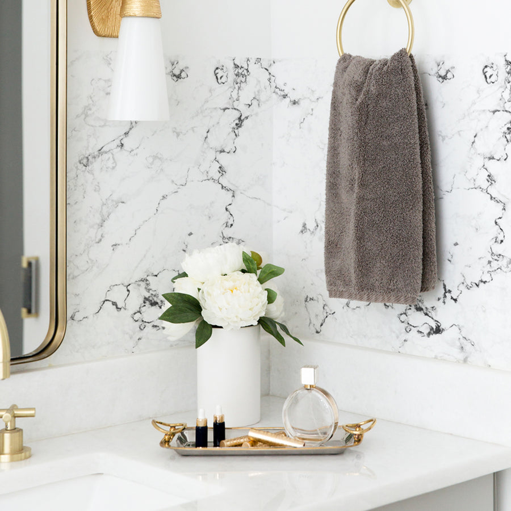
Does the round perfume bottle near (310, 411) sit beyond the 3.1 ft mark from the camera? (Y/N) Y
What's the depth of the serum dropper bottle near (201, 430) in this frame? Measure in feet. 5.4 ft
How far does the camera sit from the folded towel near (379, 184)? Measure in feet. 5.6 ft
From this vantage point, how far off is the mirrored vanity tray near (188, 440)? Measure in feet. 5.4 ft
